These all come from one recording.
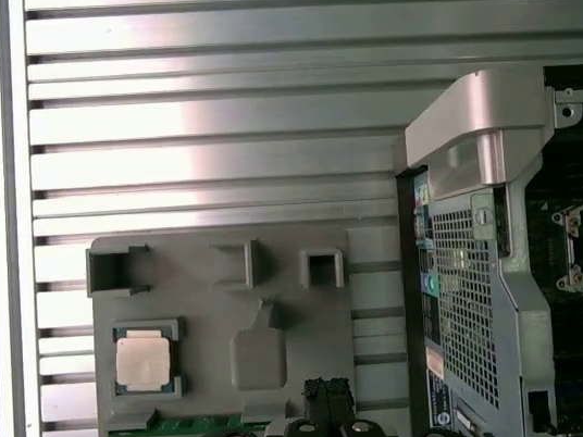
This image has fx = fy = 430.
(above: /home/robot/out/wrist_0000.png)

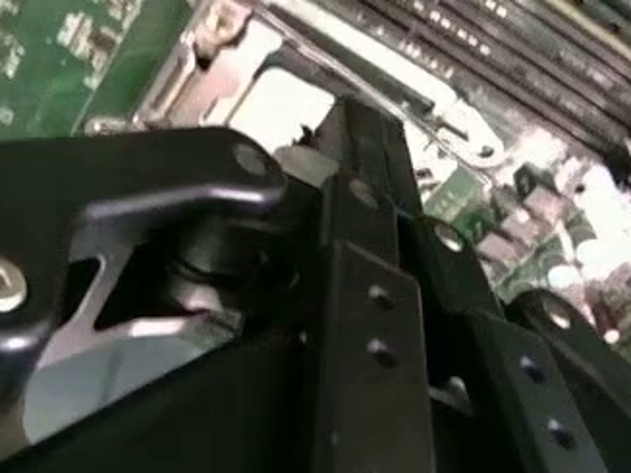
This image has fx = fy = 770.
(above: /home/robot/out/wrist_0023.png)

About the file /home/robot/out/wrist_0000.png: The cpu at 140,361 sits 34.8 centimeters from the camera.
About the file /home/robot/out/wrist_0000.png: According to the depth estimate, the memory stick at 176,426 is 34.4 centimeters from the camera.
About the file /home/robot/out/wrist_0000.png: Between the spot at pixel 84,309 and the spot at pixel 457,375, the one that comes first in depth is the spot at pixel 457,375.
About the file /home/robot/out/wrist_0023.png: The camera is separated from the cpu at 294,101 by 19.9 centimeters.
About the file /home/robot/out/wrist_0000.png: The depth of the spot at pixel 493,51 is 38.5 centimeters.
